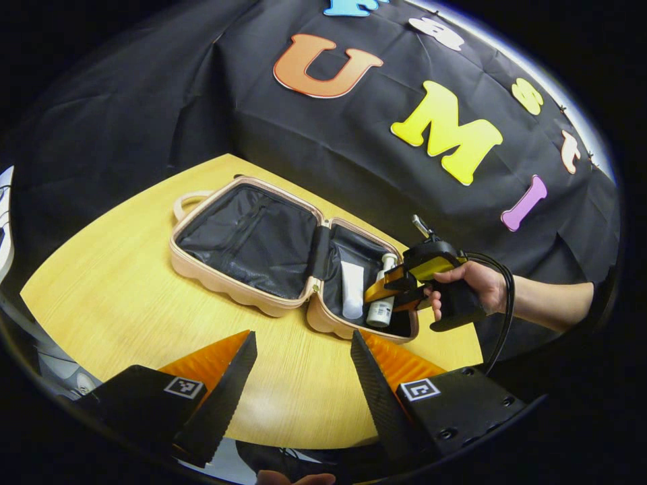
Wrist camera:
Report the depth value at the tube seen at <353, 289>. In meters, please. 0.425 m
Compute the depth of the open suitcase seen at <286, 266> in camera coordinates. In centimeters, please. 33.7 cm
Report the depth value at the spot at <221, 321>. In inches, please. 9.8 in
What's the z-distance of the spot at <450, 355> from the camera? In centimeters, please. 44.3 cm
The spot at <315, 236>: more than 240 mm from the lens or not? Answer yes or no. Yes
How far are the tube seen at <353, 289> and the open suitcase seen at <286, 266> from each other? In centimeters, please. 16.3 cm
